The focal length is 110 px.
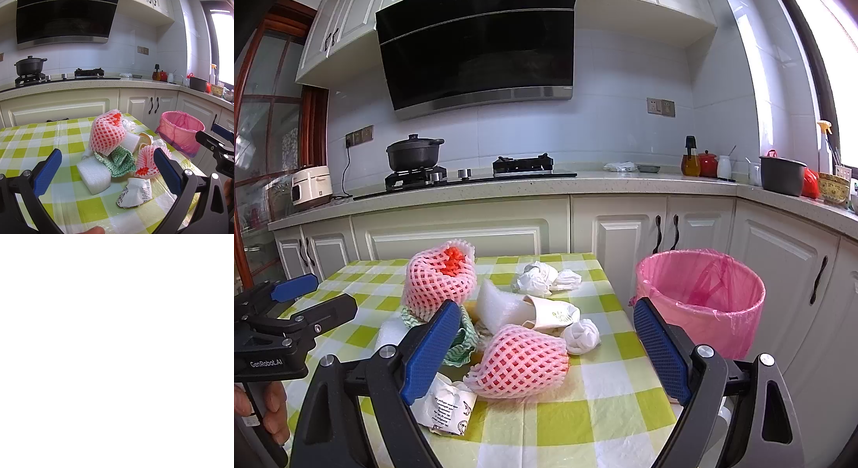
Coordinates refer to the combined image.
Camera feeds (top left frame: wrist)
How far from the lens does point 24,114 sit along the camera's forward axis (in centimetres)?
45.7

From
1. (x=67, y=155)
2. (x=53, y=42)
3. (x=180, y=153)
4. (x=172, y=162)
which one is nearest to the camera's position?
(x=172, y=162)

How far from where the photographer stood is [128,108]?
0.733 meters

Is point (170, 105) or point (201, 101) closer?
point (201, 101)

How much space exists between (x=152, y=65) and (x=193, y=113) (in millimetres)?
880

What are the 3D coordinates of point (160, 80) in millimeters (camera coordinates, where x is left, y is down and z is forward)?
(-507, -410, 1158)

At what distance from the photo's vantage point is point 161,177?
26.0cm

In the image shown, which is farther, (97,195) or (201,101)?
(201,101)

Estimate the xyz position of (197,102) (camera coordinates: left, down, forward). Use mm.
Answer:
(-653, -118, 724)

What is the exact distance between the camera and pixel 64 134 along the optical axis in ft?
1.381

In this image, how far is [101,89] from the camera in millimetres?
599

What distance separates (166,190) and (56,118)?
1.983 ft

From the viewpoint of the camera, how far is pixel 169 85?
0.778m

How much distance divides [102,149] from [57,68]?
1.035m

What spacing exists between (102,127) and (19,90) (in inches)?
19.86

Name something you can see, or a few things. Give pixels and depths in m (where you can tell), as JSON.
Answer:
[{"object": "crumpled printed paper", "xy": [135, 192], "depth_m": 0.179}, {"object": "green cloth", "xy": [119, 162], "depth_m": 0.246}, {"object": "tall pink foam net", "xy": [106, 134]}, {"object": "pink-lined bin", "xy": [179, 131], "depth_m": 0.383}, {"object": "black pot", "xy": [30, 65], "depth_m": 0.524}, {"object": "white foam block", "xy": [94, 173], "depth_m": 0.196}]

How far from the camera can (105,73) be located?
113.4cm

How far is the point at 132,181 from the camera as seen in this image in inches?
7.80
